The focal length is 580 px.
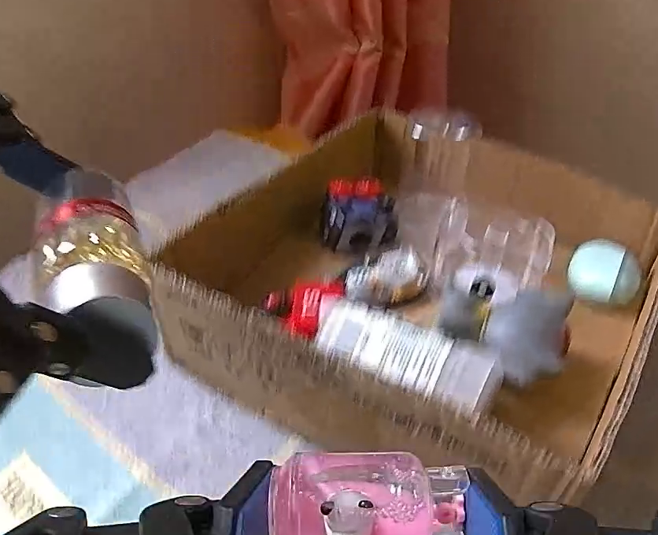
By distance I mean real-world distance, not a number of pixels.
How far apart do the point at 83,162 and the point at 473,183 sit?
19.35 inches

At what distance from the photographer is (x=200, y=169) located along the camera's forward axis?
52.9 cm

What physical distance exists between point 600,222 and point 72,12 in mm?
589

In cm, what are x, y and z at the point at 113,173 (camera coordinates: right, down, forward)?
(-28.4, -12.9, 73.6)

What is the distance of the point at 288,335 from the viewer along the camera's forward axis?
26.5 centimetres

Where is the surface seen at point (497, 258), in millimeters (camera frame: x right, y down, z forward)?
(100, -6, 342)

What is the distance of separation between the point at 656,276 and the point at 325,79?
1.824 ft

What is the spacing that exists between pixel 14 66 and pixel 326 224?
1.423ft

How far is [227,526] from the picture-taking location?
3.77 inches

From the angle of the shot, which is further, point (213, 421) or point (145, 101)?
point (145, 101)

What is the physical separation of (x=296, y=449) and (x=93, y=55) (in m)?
0.551

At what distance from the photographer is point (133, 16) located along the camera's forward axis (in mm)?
651

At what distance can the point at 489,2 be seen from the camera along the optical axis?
2.908ft

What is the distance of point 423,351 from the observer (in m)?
0.256

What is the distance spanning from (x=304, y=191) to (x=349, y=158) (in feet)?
0.184

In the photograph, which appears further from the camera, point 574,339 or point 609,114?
point 609,114

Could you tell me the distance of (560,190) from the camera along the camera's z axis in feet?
1.335

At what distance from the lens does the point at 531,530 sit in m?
0.091

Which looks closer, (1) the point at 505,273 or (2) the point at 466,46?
(1) the point at 505,273

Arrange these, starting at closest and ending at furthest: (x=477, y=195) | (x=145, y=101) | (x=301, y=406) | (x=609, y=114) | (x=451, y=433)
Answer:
(x=451, y=433) → (x=301, y=406) → (x=477, y=195) → (x=145, y=101) → (x=609, y=114)

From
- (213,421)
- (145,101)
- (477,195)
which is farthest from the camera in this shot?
(145,101)

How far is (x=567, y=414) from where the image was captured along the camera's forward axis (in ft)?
0.980

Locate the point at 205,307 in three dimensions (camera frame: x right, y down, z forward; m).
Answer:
(-0.062, 0.019, 0.290)
